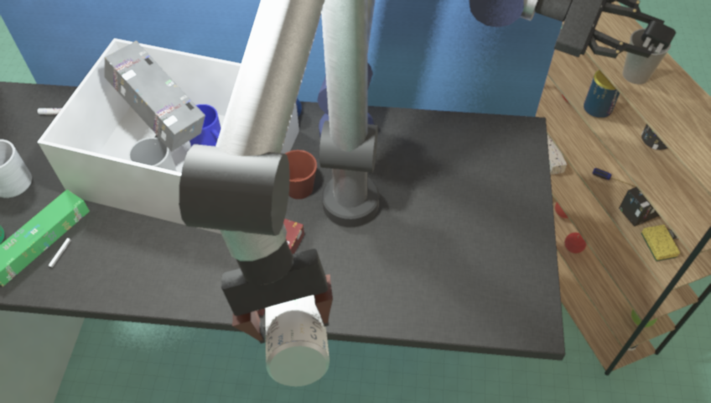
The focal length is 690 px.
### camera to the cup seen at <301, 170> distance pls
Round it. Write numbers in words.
one hundred forty-three centimetres

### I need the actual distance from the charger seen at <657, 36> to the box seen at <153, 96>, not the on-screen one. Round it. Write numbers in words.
ninety centimetres

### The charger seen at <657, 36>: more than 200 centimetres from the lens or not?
no

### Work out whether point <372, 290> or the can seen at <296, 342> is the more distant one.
point <372, 290>

